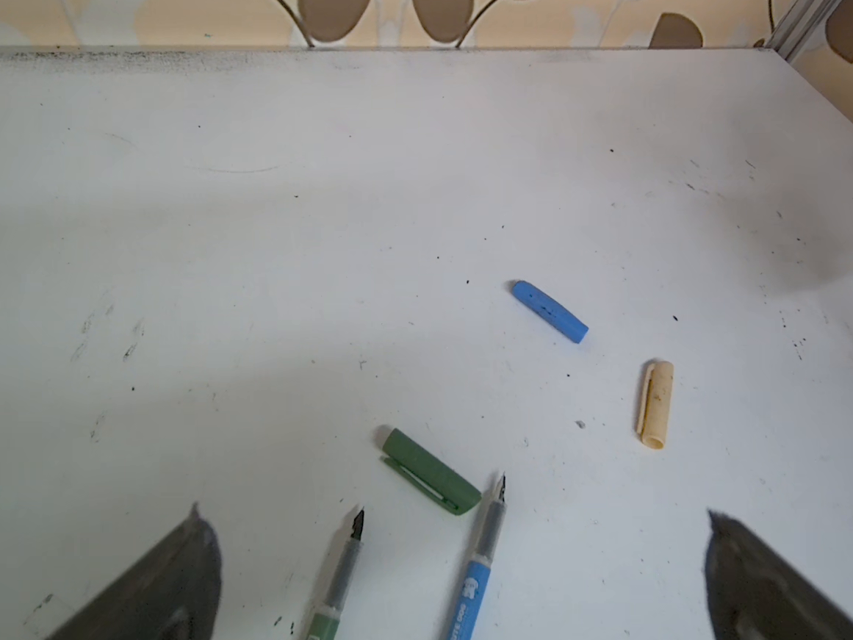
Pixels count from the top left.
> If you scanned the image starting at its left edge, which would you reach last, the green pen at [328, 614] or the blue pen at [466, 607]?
the blue pen
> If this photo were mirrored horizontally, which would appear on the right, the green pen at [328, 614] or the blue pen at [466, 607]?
the green pen
